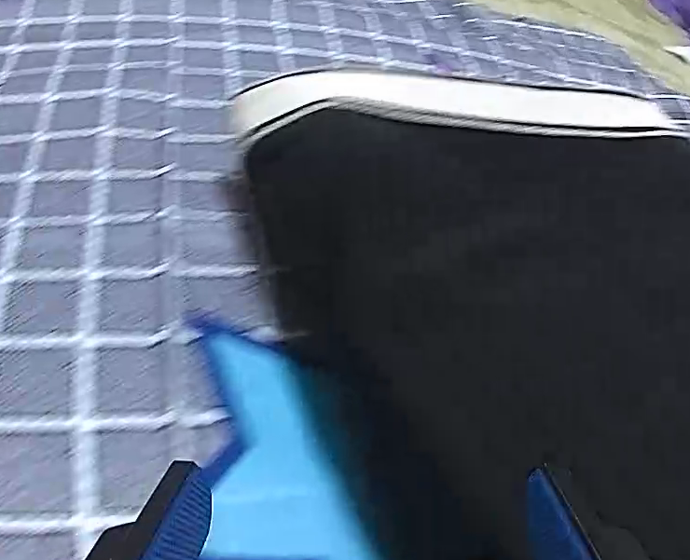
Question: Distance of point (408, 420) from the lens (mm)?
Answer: 186 mm.

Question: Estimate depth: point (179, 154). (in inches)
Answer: 12.6 in.

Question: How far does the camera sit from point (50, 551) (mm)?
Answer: 156 mm.

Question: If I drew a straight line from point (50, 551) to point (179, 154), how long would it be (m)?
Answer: 0.229 m.

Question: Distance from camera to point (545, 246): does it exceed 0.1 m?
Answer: Yep.

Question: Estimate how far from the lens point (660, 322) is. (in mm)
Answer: 226 mm.

